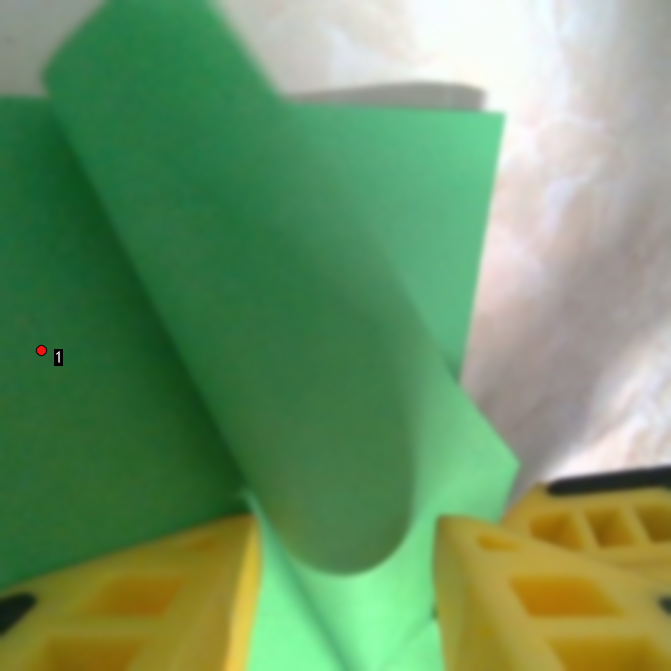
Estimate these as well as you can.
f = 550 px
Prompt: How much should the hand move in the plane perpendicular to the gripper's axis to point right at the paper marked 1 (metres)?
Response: 0.033 meters left; 0.045 meters up.

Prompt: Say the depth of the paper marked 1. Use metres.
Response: 0.060 meters.

